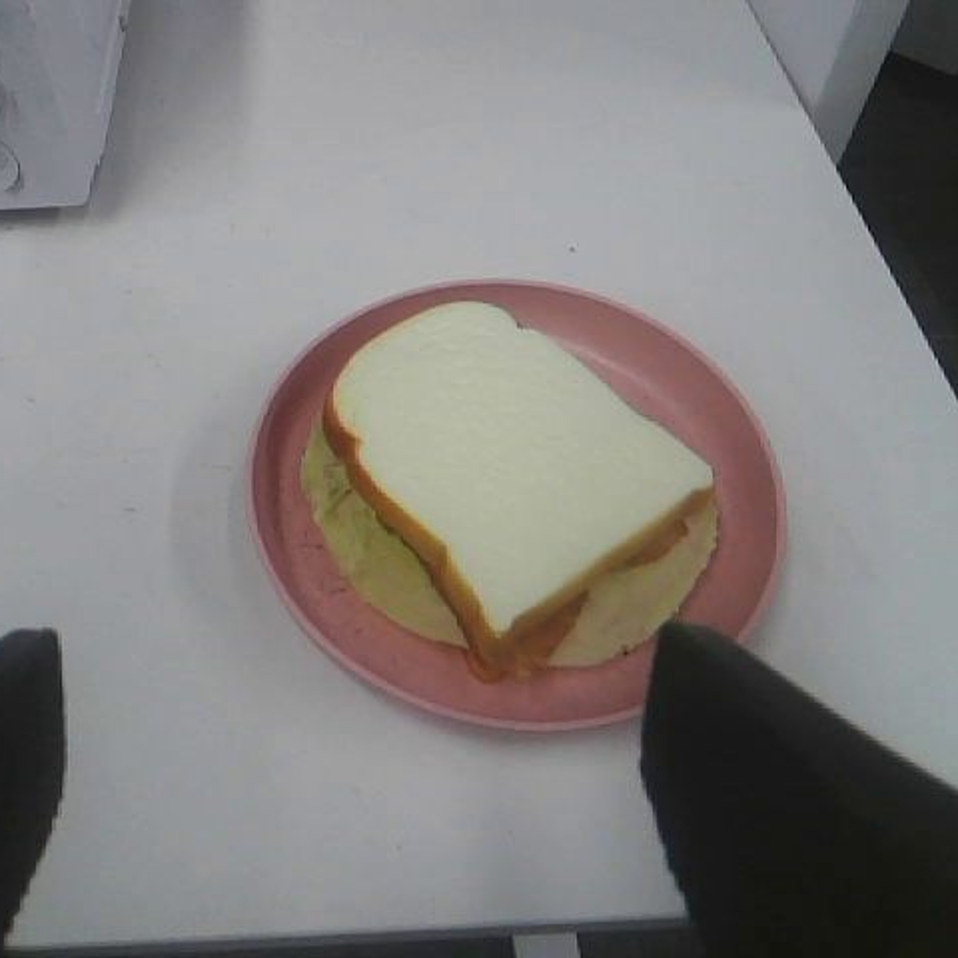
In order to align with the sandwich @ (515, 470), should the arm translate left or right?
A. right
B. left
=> A. right
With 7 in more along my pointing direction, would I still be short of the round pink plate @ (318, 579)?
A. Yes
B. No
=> A. Yes
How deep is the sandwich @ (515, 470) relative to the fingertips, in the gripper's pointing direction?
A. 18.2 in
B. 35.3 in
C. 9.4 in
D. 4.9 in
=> C. 9.4 in
